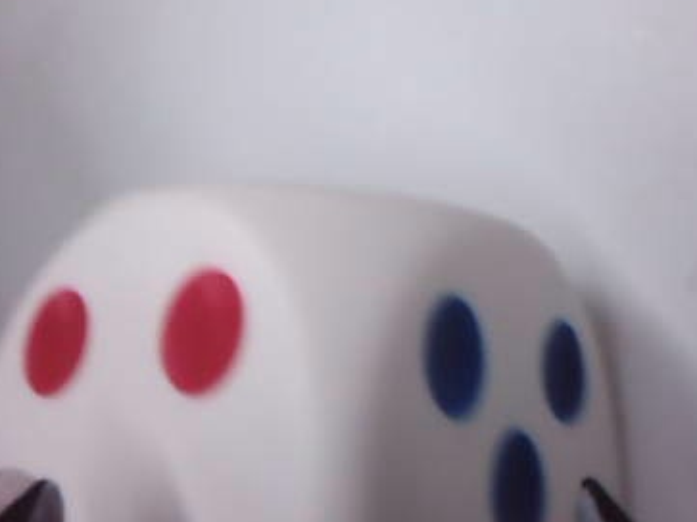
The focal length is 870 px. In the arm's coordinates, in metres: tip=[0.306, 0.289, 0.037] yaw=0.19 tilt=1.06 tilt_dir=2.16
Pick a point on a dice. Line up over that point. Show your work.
Dice: pixel (294, 402)
Spot straight below the gripper: (361, 492)
Offset right in the picture ≈ -0.006 m
Offset up in the picture ≈ 0.010 m
Picture right, in the arm's axes = (cos(yaw), sin(yaw)) = (cos(0.19), sin(0.19)) = (0.982, 0.189)
Picture up, in the arm's axes = (-sin(yaw), cos(yaw)) = (-0.189, 0.982)
Move = offset right × picture right + offset up × picture up = -0.006 × (0.982, 0.189) + 0.010 × (-0.189, 0.982) = (-0.008, 0.009) m
New position = tip + move = (0.306, 0.289) + (-0.008, 0.009) = (0.298, 0.298) m
Distance to move = √((-0.008)² + 0.009²) = 0.012 m
Lined up already (within 0.02 m)? 0.012 < 0.02, so yes
